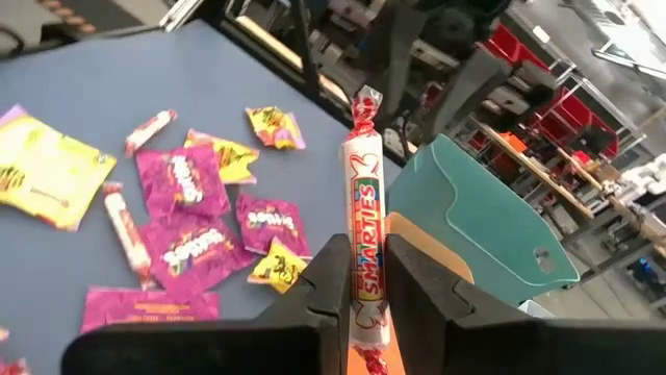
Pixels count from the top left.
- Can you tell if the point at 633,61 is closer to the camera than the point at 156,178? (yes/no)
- no
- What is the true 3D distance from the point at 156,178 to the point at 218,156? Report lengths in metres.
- about 0.070 m
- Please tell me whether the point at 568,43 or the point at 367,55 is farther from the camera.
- the point at 568,43
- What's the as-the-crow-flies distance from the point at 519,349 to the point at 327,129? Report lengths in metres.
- about 0.562 m
